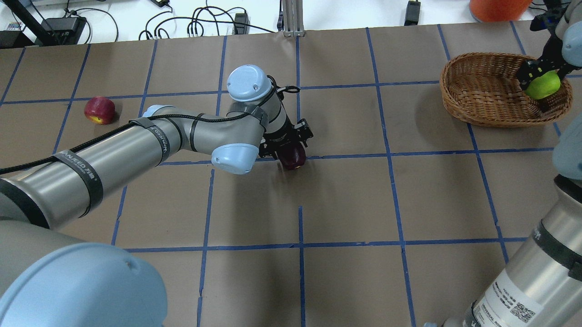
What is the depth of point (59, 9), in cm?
131.1
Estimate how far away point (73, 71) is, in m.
1.071
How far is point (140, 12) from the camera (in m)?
1.286
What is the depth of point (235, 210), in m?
0.832
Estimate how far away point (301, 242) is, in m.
0.791
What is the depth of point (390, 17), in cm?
118.7
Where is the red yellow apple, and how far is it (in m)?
(99, 110), 0.910 m
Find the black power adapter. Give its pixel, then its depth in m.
(239, 29), 1.169 m
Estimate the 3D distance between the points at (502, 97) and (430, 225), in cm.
44.2
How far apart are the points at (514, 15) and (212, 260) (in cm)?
123.9
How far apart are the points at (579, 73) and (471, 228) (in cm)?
62.1
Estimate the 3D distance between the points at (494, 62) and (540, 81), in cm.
14.4
